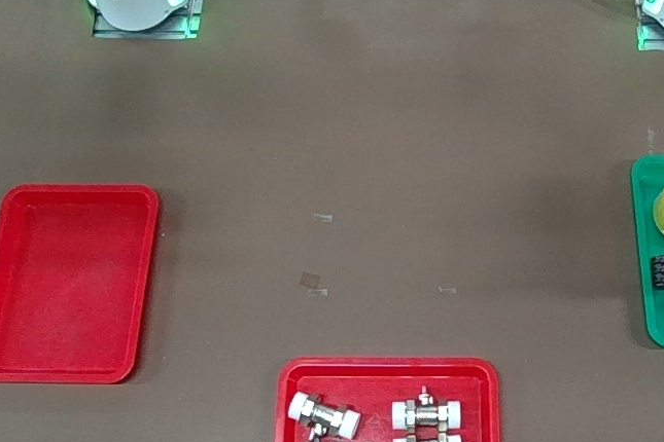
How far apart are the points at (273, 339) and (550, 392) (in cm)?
44.7
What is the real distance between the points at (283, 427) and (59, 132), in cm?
68.1
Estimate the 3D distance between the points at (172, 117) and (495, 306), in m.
0.669
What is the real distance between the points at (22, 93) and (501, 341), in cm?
97.8
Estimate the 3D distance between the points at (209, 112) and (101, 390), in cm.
51.5
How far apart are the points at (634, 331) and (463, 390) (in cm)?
29.3
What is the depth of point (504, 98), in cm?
122.1
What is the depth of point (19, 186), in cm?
114.0
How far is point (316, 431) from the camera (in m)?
0.999
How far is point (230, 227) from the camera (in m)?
1.143
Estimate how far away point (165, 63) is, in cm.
124.6
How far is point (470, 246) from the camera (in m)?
1.126
